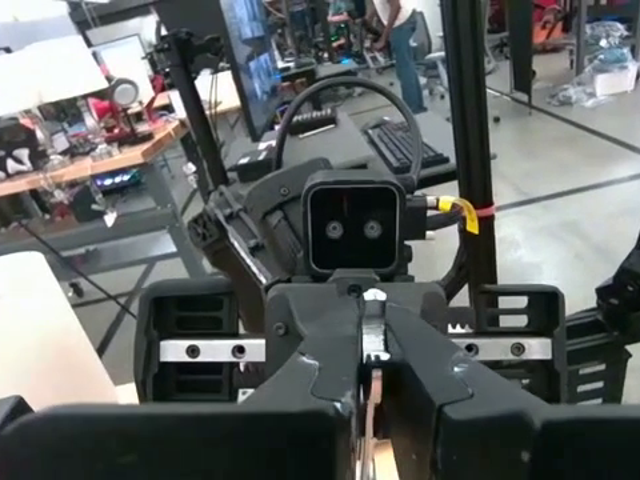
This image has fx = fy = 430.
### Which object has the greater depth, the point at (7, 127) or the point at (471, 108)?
point at (7, 127)

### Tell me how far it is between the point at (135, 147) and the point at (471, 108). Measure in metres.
1.95

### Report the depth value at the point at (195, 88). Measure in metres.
1.16

